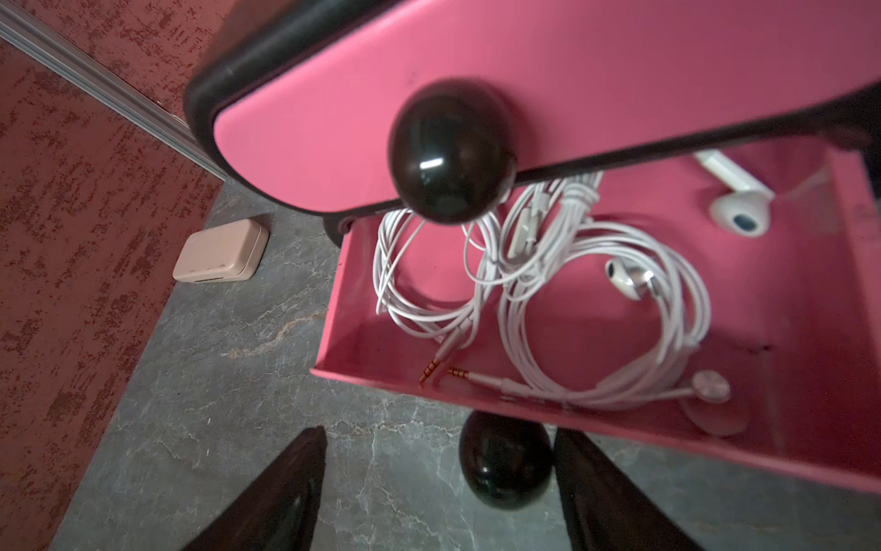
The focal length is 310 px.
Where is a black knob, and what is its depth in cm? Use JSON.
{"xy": [451, 152], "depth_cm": 6.3}
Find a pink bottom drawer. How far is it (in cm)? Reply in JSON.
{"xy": [794, 337], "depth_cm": 9.9}
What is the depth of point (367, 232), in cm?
16.3
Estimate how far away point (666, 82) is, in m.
0.06
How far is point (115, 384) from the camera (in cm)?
48.2
